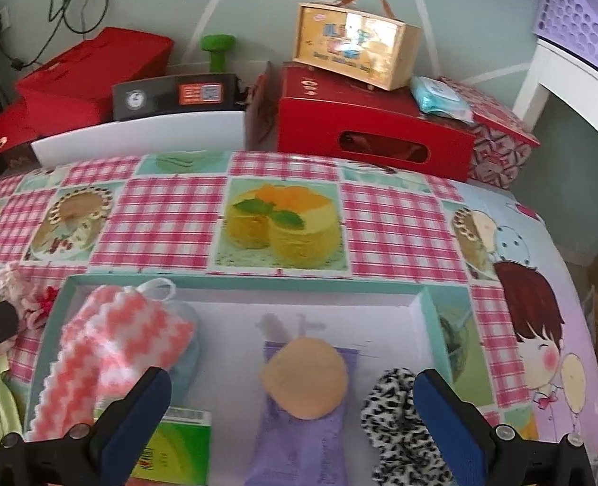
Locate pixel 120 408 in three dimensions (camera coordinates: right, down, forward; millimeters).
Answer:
(-54, 48, 65)

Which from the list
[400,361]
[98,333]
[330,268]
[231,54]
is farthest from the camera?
[231,54]

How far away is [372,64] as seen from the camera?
416 mm

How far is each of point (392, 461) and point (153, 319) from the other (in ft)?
0.540

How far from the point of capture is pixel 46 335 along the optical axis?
14.8cm

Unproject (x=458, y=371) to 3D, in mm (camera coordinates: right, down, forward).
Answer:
(132, 99, 194)

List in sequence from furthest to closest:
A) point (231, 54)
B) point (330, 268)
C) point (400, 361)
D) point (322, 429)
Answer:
point (231, 54) → point (330, 268) → point (400, 361) → point (322, 429)

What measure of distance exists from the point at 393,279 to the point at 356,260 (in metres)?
0.038

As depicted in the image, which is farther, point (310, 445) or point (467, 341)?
point (467, 341)

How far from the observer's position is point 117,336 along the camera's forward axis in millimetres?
123

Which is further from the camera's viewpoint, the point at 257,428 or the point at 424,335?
the point at 424,335

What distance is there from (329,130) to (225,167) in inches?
6.85

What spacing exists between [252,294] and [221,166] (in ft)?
0.584

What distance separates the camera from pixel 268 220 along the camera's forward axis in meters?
0.275

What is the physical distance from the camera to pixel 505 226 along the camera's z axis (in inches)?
12.30

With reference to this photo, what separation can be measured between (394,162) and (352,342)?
327 mm

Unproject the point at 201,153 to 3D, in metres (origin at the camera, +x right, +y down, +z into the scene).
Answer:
(-0.120, -0.114, 0.339)

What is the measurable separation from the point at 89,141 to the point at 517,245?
0.626 m

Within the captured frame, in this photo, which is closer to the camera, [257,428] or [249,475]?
[249,475]

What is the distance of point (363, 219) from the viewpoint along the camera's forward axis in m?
0.289

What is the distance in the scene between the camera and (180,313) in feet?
0.574

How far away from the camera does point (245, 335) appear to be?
7.79 inches

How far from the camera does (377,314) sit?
218 mm
